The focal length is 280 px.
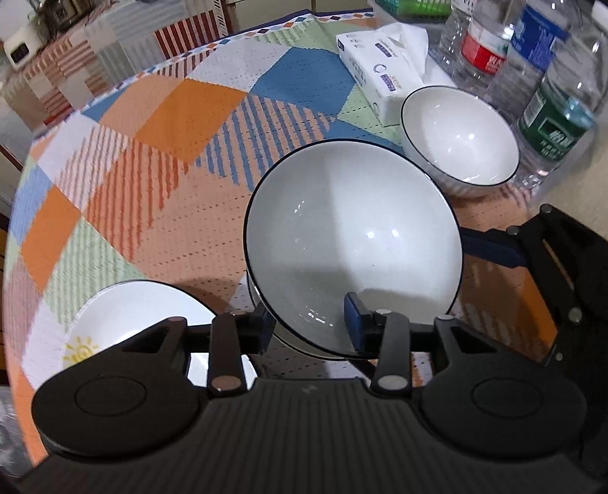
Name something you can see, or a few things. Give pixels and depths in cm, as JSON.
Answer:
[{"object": "smaller white bowl", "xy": [460, 137], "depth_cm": 25.1}, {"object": "patchwork cloth", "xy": [160, 160], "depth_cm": 29.5}, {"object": "tissue pack", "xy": [380, 68], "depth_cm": 25.2}, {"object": "sun drawing", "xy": [81, 351], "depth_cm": 17.8}]

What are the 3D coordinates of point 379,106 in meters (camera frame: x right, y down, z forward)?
(0.076, -0.134, 0.267)

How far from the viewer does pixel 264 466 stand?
1.37 inches

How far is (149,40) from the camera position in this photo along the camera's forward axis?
0.812 m

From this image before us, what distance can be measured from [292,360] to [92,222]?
28.0 cm

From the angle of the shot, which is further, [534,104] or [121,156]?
[121,156]

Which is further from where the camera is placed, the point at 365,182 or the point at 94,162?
the point at 94,162

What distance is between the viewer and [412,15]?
0.283m

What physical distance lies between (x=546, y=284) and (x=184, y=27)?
1.282 meters

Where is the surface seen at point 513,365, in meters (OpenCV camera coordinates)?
(0.055, 0.035, 0.055)

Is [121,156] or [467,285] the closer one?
[467,285]

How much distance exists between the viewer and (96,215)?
27.5 centimetres

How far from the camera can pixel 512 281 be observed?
0.216 meters

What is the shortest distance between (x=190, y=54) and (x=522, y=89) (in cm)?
48.0

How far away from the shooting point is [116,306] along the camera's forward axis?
19.1cm

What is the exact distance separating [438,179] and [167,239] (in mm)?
252

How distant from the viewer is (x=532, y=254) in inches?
4.34

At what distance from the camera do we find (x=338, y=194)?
0.162 m
